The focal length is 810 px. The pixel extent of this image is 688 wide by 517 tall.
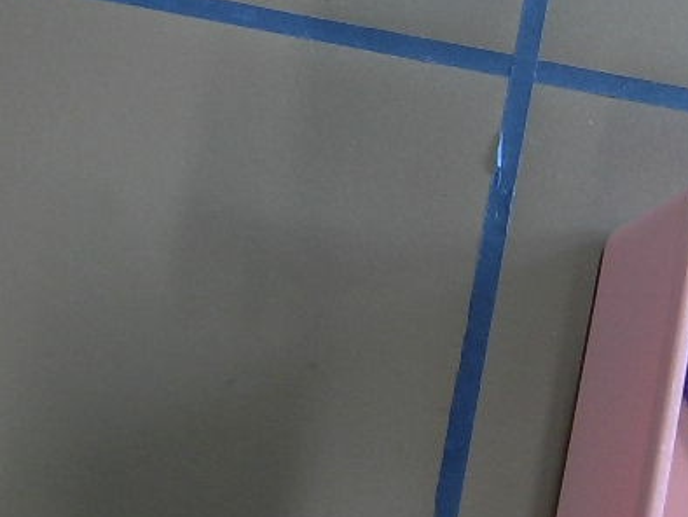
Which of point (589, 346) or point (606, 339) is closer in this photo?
point (606, 339)

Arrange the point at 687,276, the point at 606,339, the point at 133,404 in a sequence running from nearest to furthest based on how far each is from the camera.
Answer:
the point at 687,276
the point at 606,339
the point at 133,404

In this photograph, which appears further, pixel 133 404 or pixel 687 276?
pixel 133 404

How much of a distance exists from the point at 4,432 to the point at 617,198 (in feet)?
0.860

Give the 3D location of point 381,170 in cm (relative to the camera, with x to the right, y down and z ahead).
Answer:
(1.5, -3.6, 32.9)

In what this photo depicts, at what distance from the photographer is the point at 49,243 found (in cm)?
32.4

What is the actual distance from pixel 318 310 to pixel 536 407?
0.310 feet

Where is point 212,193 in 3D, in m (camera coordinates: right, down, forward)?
(-0.054, -0.027, 0.327)

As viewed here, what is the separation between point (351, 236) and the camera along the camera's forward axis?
1.075 feet

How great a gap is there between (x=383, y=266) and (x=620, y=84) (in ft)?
0.409

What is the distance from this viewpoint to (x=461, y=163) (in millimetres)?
331

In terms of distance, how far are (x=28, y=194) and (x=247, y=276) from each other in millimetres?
95

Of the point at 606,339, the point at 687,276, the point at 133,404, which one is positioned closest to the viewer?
the point at 687,276

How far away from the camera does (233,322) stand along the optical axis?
1.063 ft

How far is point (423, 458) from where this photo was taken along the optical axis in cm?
32.4

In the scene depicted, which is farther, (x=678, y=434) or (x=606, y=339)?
(x=678, y=434)

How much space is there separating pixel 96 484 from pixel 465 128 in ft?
0.669

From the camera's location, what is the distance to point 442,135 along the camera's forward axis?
33.1 cm

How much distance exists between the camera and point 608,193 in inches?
13.07

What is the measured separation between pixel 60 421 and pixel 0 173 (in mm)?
103

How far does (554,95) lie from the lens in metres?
0.333

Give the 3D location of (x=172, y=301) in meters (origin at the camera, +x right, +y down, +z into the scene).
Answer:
(-0.069, 0.017, 0.324)

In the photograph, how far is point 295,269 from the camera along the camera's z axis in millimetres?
326
